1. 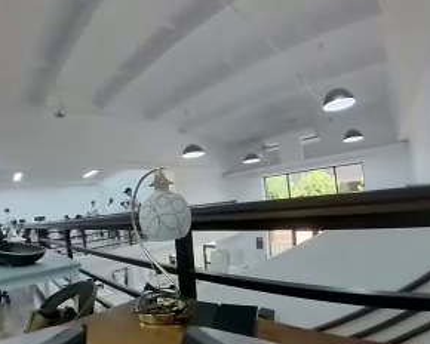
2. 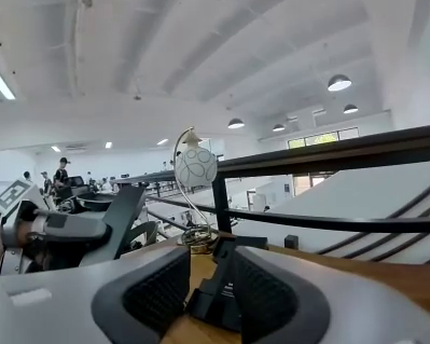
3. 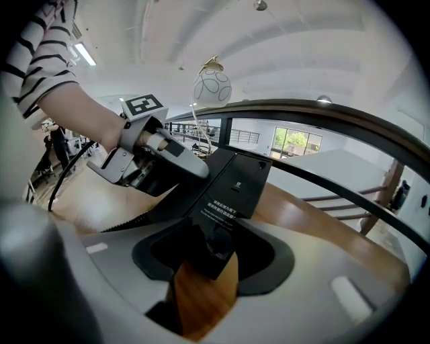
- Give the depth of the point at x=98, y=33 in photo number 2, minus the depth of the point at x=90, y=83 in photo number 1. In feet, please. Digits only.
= -7
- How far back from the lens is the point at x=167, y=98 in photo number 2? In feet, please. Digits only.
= 17
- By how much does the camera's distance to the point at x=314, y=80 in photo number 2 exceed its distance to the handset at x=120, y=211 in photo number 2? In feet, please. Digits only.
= 14
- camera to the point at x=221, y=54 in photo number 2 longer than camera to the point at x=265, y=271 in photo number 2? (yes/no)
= Yes
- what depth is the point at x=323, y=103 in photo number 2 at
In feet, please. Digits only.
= 17
